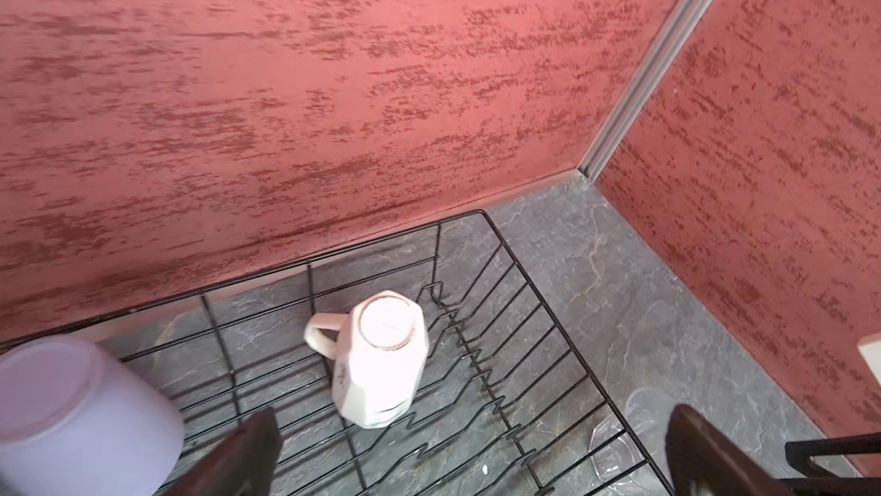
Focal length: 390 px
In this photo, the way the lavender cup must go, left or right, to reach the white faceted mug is right.
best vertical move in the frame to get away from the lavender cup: up
